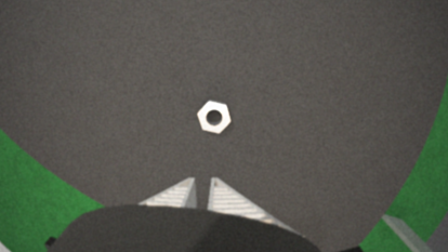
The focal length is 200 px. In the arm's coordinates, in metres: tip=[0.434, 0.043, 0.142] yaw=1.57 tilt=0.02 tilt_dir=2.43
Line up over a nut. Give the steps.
Nut: at (213, 125)
Going straight down, the gripper lands at: (212, 114)
Offset right in the picture ≈ 0.002 m
Offset up in the picture ≈ -0.013 m
Picture right, in the arm's axes = (cos(yaw), sin(yaw)) = (cos(1.57), sin(1.57)) = (0.001, 1.000)
Picture up, in the arm's axes = (-sin(yaw), cos(yaw)) = (-1.000, 0.001)
Move = offset right * picture right + offset up * picture up = 0.002 * (0.001, 1.000) + (-0.013) * (-1.000, 0.001) = (0.013, 0.002) m
Goal = tip + move = (0.434, 0.043) + (0.013, 0.002) = (0.447, 0.045) m
Length of the move = sqrt(0.013^2 + 0.002^2) = 0.013 m
Lined up before the move (within 0.02 m)? 0.013 < 0.02, so yes
